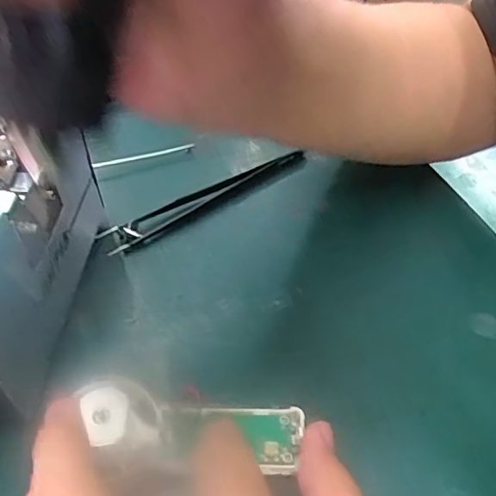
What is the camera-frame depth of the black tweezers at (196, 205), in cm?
29.5
